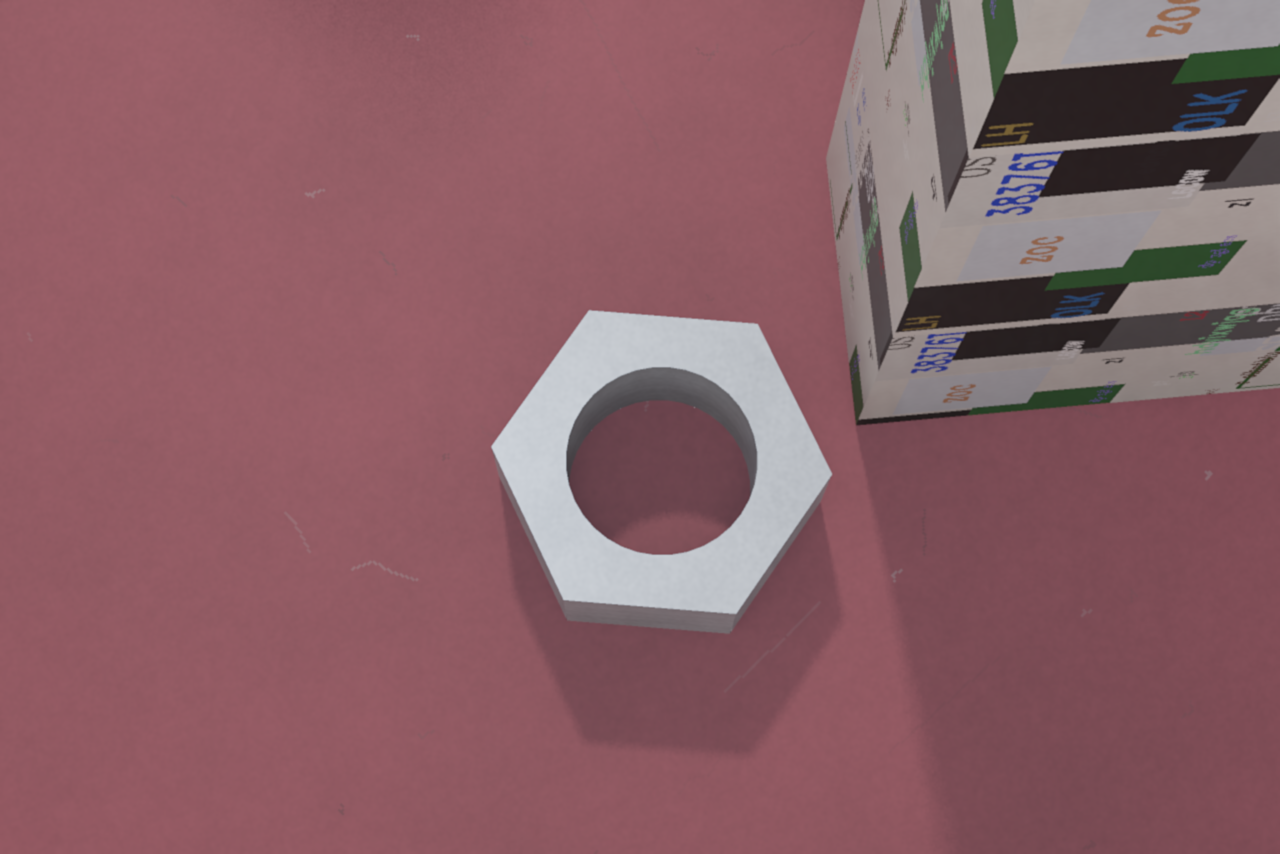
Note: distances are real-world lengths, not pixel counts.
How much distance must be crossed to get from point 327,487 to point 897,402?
0.259 feet

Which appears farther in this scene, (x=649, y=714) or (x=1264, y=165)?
(x=649, y=714)

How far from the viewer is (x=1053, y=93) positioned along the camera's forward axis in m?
0.228

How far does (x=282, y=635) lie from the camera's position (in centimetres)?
35.8

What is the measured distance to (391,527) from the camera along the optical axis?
36.1cm

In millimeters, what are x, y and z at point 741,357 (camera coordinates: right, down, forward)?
(13, -9, 345)

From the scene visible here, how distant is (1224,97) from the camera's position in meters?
0.234

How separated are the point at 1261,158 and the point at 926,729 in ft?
0.406

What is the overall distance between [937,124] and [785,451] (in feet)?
0.288

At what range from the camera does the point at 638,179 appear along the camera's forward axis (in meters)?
0.371

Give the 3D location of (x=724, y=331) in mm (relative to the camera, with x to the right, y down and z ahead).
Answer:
(11, -13, 346)

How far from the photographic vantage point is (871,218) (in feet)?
1.063

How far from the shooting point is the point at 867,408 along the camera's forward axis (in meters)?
0.353

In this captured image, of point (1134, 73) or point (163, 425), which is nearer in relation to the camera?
point (1134, 73)

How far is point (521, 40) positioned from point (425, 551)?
75 mm

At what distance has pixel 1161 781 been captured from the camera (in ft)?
1.163

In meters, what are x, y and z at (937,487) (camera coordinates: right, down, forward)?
(0.041, 0.008, 0.362)

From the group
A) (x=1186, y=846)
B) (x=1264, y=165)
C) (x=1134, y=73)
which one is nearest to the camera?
(x=1134, y=73)

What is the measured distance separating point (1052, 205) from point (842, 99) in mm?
85

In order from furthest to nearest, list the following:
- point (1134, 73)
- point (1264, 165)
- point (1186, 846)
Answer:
1. point (1186, 846)
2. point (1264, 165)
3. point (1134, 73)

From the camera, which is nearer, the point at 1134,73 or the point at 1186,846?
the point at 1134,73

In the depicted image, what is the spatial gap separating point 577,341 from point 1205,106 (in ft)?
0.412

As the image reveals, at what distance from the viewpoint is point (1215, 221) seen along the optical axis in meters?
0.275
